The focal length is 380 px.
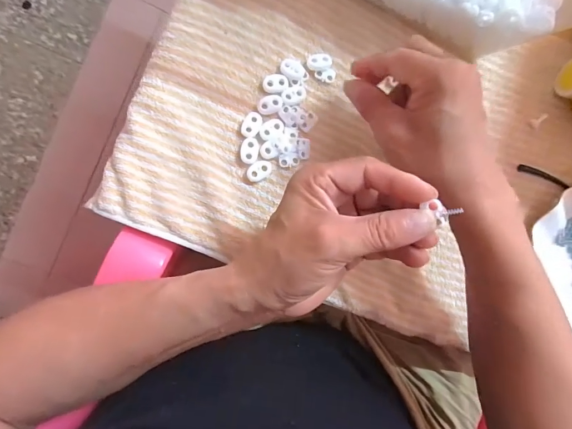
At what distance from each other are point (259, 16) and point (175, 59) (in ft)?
0.273

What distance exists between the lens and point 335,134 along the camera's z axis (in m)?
0.346

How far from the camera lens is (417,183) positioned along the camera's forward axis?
0.218 m

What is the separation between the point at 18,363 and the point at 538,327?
14.57 inches

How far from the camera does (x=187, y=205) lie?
1.050 feet

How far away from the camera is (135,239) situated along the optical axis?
320 millimetres

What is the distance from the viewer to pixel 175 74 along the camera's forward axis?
31.6cm

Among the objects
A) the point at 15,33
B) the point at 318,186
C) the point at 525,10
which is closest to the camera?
the point at 318,186

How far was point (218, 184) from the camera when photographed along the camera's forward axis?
1.055 ft

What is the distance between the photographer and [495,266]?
281 mm

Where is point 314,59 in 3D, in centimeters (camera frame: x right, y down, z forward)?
(2.5, -13.7, 33.0)

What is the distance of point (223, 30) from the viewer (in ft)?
1.062

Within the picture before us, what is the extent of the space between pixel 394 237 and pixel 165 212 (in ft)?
0.633

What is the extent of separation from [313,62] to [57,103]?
0.670 metres

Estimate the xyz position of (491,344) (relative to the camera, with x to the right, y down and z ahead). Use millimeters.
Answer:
(166, 105, 306)

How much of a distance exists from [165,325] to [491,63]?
1.241 ft

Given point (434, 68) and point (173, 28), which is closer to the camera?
point (434, 68)

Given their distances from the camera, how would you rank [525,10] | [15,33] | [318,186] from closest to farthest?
1. [318,186]
2. [525,10]
3. [15,33]

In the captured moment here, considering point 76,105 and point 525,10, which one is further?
point 76,105

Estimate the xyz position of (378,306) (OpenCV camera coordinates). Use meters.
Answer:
(0.087, 0.086, 0.353)

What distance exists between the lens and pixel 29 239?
777 millimetres

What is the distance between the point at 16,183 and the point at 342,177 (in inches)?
30.47
